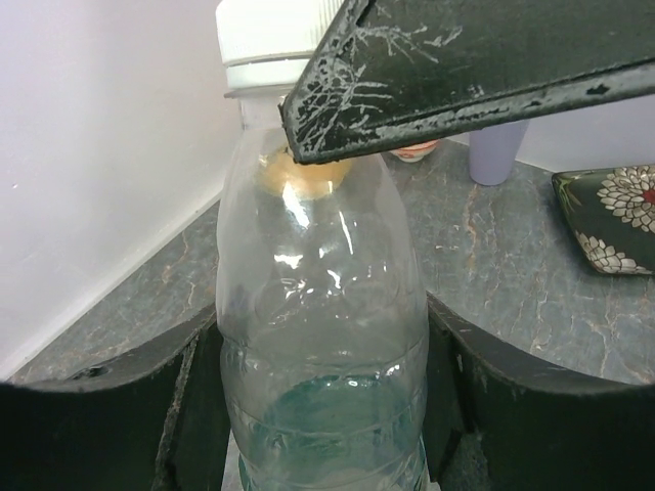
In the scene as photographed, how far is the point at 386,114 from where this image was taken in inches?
2.81

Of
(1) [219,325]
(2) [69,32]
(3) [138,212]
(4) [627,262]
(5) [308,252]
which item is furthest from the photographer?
(3) [138,212]

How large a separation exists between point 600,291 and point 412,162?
1.152ft

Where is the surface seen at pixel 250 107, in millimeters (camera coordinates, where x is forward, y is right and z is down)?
(89, -19, -31)

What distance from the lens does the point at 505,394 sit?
0.069m

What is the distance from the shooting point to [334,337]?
8.6cm

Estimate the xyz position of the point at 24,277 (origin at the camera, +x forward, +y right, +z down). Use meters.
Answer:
(0.541, -0.423, 0.042)

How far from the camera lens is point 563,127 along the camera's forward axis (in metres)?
0.638

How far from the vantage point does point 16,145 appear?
477 millimetres

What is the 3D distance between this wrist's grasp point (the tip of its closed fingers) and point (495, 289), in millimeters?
434

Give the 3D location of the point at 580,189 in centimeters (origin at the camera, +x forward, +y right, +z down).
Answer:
(59.0, 36.7, -8.5)

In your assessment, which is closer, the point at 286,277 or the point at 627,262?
the point at 286,277

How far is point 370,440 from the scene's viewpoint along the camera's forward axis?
9.2cm

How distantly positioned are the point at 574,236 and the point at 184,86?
24.41 inches

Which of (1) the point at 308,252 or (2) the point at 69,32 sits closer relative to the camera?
(1) the point at 308,252

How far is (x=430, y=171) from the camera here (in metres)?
0.686

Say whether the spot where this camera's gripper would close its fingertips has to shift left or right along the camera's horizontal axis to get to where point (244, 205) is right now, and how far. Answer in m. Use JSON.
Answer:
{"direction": "left", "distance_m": 0.019}

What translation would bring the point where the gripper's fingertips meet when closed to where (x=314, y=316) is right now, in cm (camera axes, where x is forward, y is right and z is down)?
(-6.3, -0.2, -0.4)

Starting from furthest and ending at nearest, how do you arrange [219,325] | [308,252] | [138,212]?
[138,212], [219,325], [308,252]

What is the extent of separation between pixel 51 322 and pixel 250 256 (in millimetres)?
647

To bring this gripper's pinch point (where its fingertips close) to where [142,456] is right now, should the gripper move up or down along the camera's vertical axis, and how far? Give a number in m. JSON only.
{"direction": "down", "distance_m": 0.017}

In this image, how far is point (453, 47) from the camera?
0.065m

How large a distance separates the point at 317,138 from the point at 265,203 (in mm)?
21

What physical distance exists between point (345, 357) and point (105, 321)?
606mm

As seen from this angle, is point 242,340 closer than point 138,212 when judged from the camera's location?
Yes

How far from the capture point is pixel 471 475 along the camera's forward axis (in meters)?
0.086

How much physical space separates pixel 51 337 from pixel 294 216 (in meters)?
0.652
